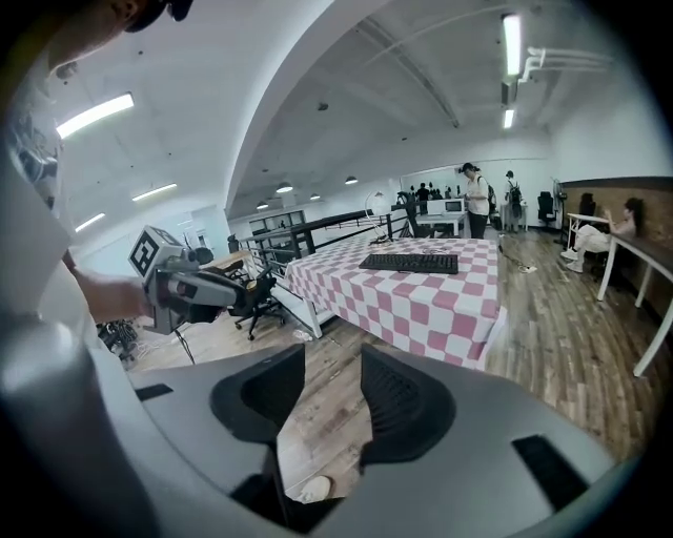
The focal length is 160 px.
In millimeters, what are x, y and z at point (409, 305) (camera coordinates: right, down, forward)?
(256, 125, 500)

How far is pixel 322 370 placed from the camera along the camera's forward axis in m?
1.132

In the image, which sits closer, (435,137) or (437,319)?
(437,319)

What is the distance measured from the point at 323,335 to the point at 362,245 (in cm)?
95.3

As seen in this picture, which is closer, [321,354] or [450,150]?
[321,354]

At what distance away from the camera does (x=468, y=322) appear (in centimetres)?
35.4

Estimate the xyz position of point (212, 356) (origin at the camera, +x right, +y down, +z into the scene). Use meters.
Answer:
(-1.349, 0.994, 1.398)

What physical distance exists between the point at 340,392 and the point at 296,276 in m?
0.913

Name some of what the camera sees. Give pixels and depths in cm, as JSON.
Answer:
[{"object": "keyboard", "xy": [410, 262], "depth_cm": 66.9}]

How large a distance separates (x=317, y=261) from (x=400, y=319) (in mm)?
730

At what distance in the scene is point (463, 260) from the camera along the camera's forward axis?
63.1 centimetres

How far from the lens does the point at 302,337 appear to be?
153.6 centimetres

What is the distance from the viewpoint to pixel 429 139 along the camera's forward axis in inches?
178.72

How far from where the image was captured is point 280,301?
2.254 metres

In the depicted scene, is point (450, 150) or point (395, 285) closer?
point (395, 285)

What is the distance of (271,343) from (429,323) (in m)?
1.565

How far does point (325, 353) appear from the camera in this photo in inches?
50.94

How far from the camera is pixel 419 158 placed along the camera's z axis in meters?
5.295
